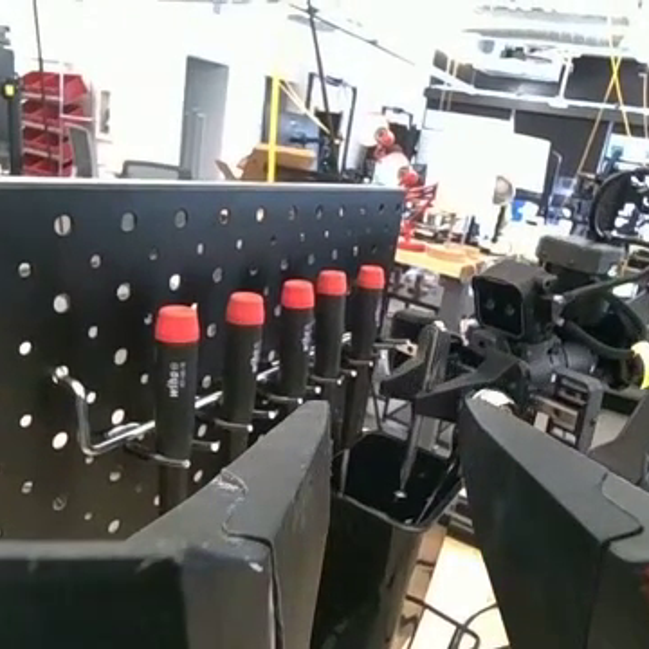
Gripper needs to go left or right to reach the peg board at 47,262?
Left
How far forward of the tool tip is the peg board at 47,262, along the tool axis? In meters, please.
0.076m
